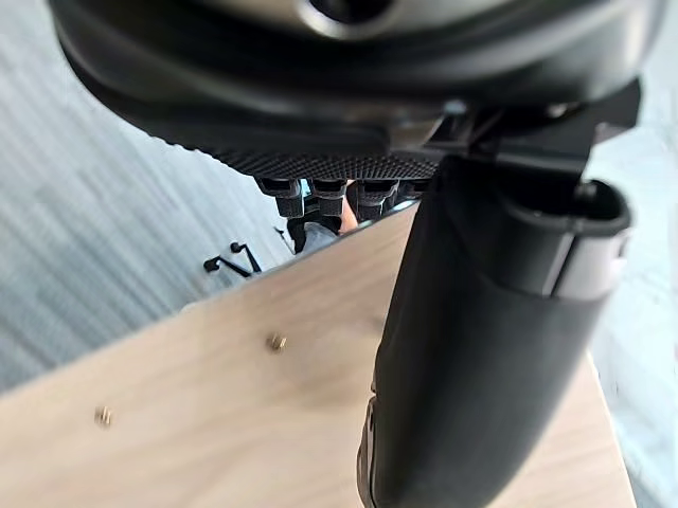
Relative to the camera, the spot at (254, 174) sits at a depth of 0.091 m.
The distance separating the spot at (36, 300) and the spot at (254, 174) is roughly 1.033 m.
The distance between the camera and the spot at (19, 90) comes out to 0.861 m.
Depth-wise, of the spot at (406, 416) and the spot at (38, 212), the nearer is the spot at (406, 416).
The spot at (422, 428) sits 0.064 m from the camera.
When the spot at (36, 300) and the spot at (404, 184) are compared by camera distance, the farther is the spot at (36, 300).
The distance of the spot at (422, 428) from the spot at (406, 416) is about 0.004 m.
